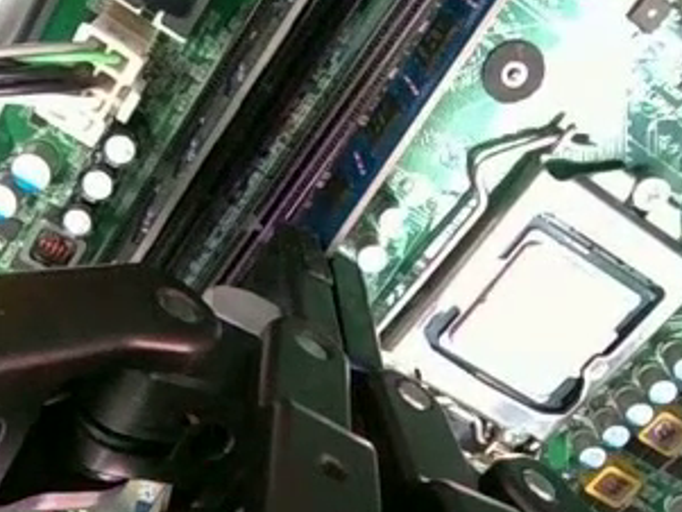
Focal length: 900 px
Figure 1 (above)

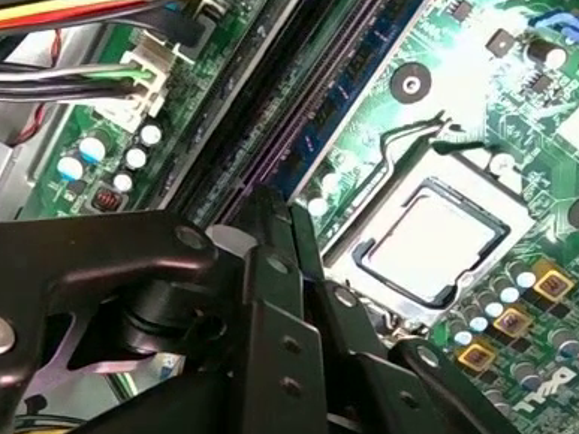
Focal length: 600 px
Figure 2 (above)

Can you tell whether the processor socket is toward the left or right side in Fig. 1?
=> Right.
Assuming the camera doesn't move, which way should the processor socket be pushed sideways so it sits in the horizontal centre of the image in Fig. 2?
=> Left.
